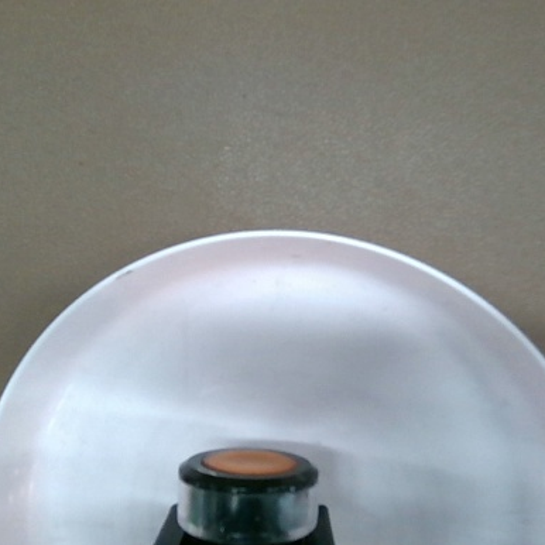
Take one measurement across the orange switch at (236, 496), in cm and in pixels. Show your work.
Real span ≈ 3.4 cm
Edges: (178, 496), (312, 496)
Span in pixels = 312 − 178 = 134 px
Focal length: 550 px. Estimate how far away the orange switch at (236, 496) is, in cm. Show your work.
Distance from the camera = focal length × real span / span in pixels = 550 × 3.4 / 134 = 14.0 cm
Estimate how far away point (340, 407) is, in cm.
16.2
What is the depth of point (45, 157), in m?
0.17
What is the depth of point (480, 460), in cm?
15.7
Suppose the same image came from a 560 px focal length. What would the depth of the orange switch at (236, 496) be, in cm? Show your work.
Distance from the camera = focal length × real span / span in pixels = 560 × 3.4 / 134 = 14.2 cm
